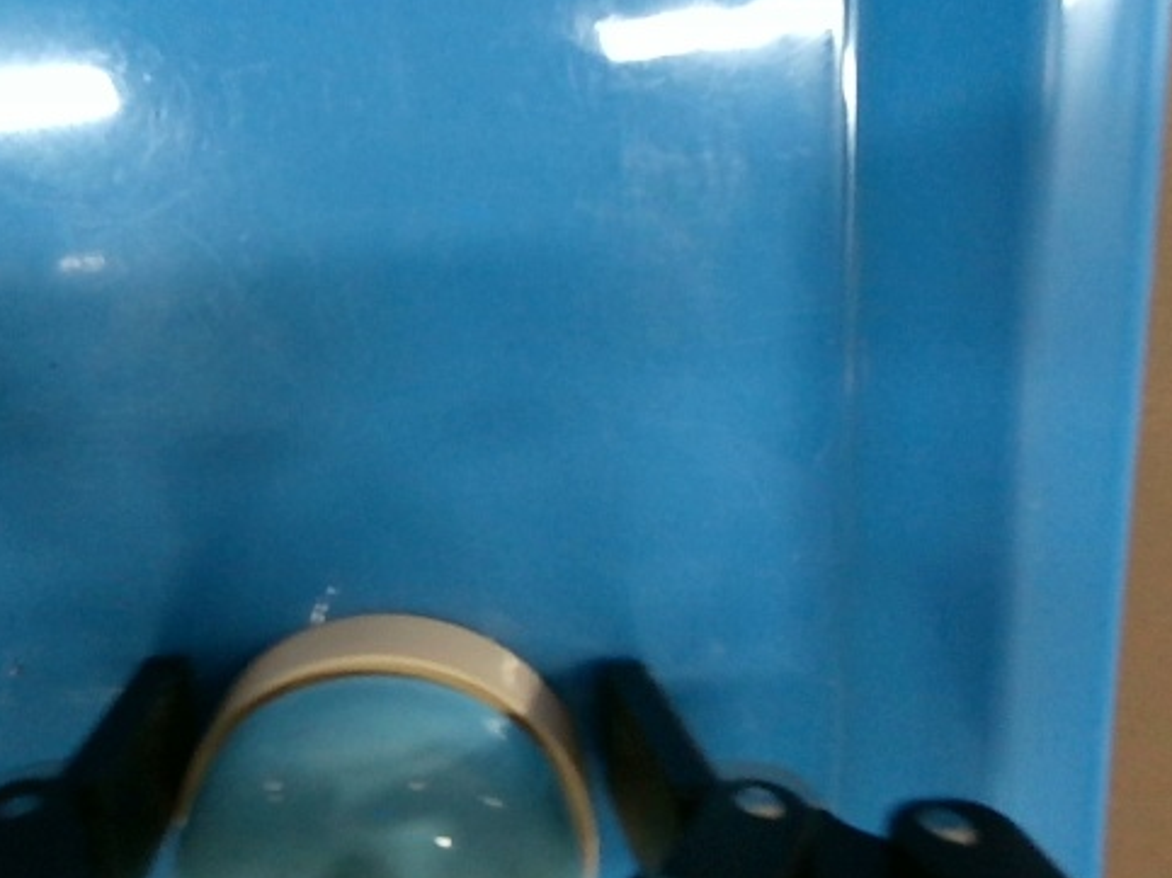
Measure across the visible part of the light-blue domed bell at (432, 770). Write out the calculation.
True size ≈ 5.8 cm
Edge pixels: (188, 770), (583, 770)
Size in the image = 583 − 188 = 395 px
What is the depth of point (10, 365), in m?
0.143
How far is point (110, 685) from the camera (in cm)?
15.2
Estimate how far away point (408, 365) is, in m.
0.140
